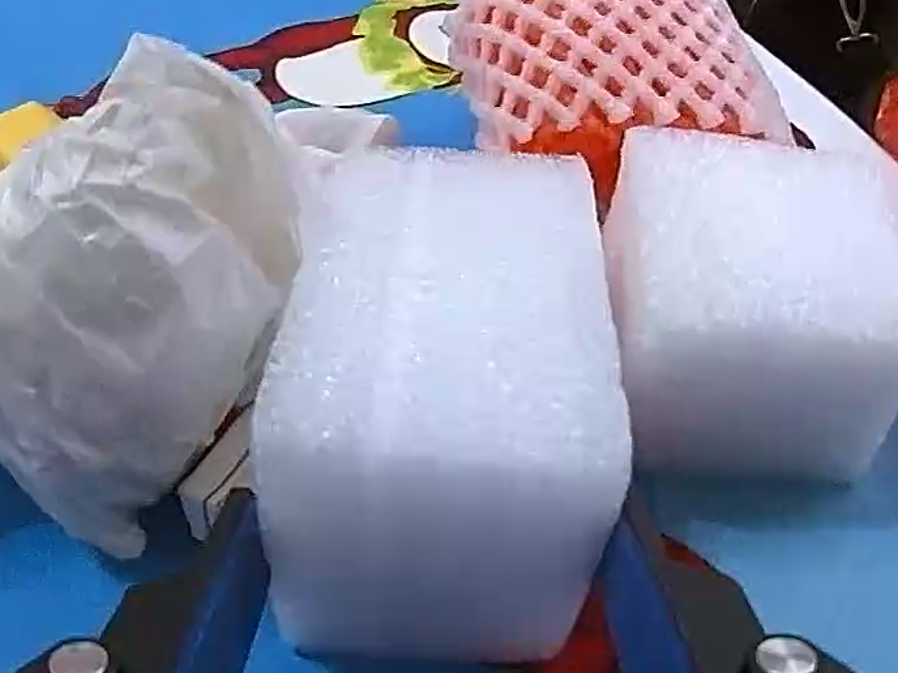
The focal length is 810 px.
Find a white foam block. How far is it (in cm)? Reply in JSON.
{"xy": [440, 444], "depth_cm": 10.5}
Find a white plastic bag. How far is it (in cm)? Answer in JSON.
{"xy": [114, 284], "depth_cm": 11.8}
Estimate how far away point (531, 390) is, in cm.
11.2
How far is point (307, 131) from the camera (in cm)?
19.5
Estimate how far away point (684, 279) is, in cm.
13.9
